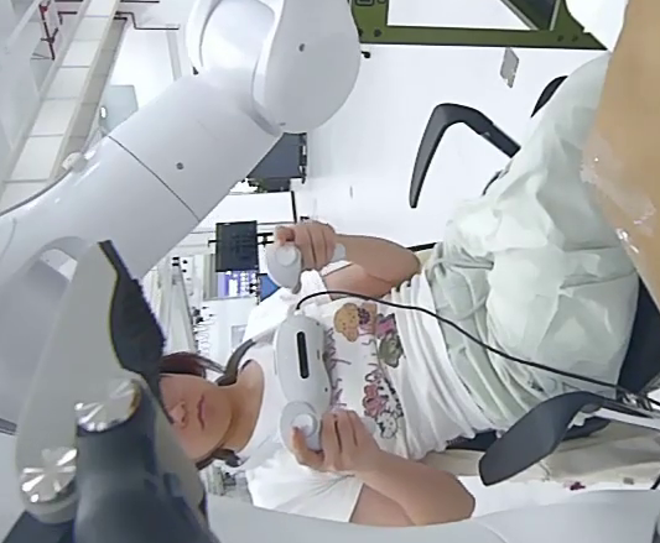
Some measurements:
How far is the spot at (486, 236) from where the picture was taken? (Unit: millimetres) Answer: 793 millimetres
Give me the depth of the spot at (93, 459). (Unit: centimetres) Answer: 8.3 centimetres
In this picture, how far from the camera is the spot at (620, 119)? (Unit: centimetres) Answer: 24.7 centimetres
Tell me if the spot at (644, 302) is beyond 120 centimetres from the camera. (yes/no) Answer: no
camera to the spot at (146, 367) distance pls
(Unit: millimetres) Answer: 106 millimetres
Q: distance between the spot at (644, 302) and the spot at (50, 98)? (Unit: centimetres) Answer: 689.1 centimetres
